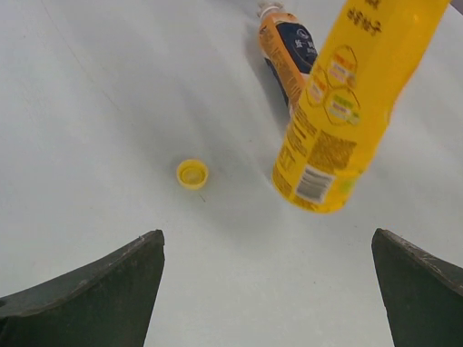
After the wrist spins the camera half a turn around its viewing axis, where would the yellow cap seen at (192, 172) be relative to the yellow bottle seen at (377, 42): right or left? right
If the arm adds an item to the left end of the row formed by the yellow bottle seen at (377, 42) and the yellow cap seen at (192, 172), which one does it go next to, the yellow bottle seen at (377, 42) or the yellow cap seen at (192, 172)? the yellow cap
